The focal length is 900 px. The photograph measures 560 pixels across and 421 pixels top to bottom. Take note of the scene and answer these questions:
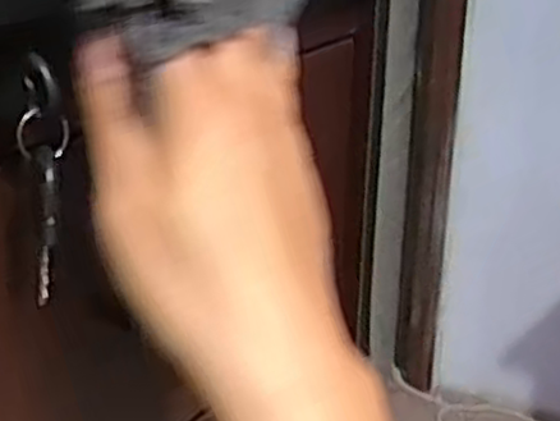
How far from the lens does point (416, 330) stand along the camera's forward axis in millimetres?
2562

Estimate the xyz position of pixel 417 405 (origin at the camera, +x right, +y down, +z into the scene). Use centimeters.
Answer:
(39.4, 55.7, 256.3)

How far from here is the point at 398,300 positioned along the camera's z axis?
2.560 meters

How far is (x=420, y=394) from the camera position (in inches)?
100.87

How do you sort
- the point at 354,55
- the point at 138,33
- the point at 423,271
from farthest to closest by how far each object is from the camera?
1. the point at 423,271
2. the point at 354,55
3. the point at 138,33

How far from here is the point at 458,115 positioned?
7.739 ft

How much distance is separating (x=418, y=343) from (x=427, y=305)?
12.0 cm

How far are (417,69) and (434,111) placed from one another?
0.120 metres

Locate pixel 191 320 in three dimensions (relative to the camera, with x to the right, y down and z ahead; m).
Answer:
(-0.024, 0.030, 0.249)

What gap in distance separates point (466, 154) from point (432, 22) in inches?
14.00

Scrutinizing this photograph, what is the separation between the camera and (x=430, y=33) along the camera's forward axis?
2.306 meters

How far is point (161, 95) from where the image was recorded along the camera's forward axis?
26.2 centimetres

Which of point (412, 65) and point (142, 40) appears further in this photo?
point (412, 65)

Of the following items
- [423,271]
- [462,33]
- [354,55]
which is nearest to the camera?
[354,55]

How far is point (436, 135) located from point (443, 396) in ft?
2.450

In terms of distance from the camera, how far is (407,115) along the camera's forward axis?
7.894 feet

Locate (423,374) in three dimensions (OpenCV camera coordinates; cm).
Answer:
(41.2, 46.8, 256.0)

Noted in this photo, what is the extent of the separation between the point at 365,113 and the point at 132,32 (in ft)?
0.957

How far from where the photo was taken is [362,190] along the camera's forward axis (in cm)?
55.4

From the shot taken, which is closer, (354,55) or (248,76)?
(248,76)

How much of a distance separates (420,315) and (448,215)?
0.307 meters

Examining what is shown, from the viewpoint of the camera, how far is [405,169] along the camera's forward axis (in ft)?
8.048

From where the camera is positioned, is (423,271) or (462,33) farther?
(423,271)
